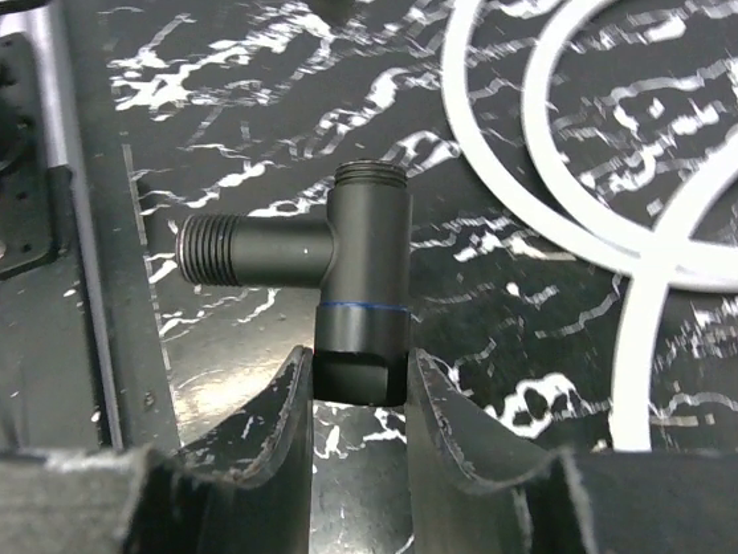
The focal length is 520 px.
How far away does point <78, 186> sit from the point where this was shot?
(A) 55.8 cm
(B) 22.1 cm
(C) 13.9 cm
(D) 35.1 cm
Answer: (D) 35.1 cm
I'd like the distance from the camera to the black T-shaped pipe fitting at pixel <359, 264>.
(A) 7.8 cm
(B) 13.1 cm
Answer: (B) 13.1 cm
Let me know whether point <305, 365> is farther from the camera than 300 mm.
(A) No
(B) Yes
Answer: (A) No
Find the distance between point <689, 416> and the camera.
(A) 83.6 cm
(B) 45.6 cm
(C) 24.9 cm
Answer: (C) 24.9 cm
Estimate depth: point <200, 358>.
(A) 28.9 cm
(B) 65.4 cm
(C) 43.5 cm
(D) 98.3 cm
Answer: (A) 28.9 cm
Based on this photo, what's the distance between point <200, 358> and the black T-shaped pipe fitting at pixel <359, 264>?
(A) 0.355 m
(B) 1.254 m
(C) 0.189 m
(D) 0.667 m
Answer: (C) 0.189 m
